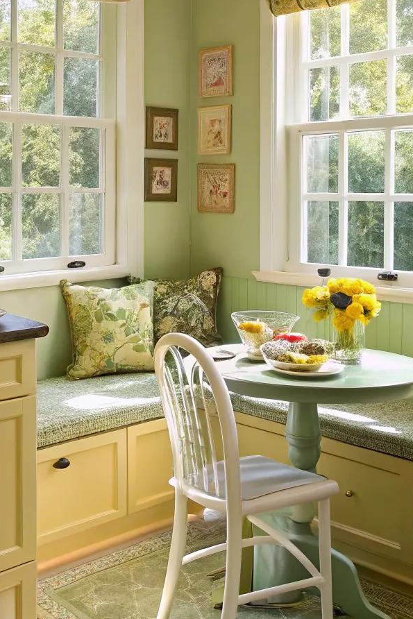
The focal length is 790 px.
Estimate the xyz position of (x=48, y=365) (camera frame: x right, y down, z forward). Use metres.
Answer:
(-0.71, 0.25, 3.51)

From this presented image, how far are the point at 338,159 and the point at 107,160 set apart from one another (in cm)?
109

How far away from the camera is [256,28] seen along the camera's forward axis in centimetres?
372

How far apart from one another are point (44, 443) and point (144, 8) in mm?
2181

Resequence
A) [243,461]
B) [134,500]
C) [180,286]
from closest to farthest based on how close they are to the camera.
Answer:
[243,461] < [134,500] < [180,286]

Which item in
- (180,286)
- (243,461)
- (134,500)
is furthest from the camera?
(180,286)

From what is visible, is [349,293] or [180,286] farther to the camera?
[180,286]

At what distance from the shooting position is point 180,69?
3981 millimetres

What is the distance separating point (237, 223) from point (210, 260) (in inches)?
10.7

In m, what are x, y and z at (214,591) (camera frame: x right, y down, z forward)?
(0.03, 0.95, 2.72)

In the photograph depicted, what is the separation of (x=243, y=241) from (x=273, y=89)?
750 millimetres

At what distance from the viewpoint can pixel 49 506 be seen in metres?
2.90

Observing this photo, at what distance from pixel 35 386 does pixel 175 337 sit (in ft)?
1.37

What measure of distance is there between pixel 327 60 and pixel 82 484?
212 centimetres

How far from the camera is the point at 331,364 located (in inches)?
103

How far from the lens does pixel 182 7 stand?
13.0ft

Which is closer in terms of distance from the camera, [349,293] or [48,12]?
[349,293]

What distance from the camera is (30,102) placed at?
135 inches

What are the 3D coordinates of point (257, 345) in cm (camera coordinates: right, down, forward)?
(17, 12, 274)

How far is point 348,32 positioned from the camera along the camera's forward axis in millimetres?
3437

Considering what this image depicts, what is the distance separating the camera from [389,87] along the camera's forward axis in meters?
3.31

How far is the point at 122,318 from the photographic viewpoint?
353 centimetres
